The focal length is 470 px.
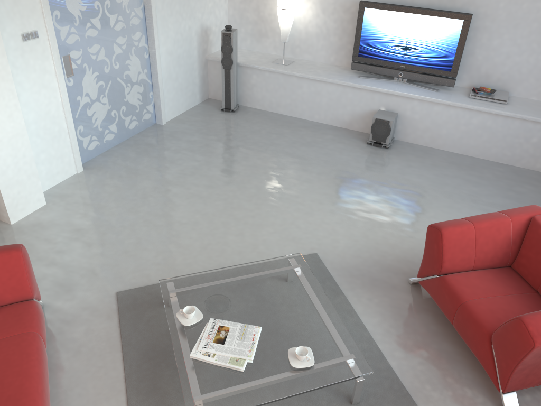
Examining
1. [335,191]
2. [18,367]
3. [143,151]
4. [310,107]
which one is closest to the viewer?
[18,367]

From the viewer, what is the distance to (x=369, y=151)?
5876 mm

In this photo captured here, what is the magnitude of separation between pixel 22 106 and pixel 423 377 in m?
4.07

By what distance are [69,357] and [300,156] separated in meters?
3.48

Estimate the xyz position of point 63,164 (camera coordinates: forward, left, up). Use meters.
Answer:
(4.95, 2.19, 0.40)

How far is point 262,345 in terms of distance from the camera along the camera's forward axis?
2901mm

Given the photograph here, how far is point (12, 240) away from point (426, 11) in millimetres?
5129

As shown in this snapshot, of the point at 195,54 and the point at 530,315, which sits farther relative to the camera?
the point at 195,54

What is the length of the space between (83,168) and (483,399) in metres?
4.43

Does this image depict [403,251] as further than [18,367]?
Yes

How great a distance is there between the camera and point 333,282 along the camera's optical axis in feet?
12.5

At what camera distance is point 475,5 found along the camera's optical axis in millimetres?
5583

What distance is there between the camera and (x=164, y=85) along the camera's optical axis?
20.1ft

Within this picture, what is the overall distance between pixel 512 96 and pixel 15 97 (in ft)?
18.2

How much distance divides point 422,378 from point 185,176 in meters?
3.20

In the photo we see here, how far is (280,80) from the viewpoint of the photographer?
6528 mm

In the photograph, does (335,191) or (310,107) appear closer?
(335,191)

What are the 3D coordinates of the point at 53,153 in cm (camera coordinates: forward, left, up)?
(479, 222, 51)

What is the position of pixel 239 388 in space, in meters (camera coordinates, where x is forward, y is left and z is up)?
(2.64, 0.18, -1.05)

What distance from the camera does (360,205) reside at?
4815 millimetres

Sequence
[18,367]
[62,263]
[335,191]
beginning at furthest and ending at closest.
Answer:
[335,191] → [62,263] → [18,367]

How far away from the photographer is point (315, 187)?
5.09 m

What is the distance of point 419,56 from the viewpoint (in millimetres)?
5907
